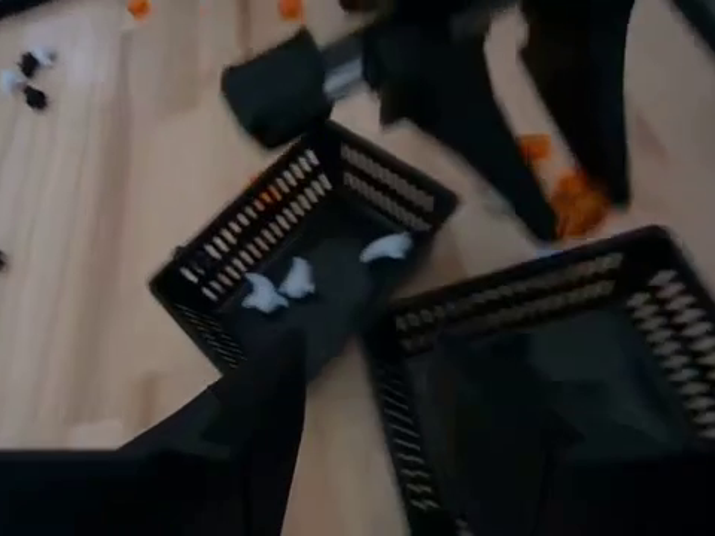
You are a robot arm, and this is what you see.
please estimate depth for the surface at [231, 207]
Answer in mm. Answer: Its depth is about 288 millimetres.
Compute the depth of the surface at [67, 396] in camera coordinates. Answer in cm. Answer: Approximately 31.2 centimetres.
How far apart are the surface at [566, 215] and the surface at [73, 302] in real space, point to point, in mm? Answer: Somewhere around 340 millimetres.
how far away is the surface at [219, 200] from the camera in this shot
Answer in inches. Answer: Depth: 14.4 inches.
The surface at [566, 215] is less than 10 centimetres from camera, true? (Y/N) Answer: N
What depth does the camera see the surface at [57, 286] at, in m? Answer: 0.359 metres, roughly.
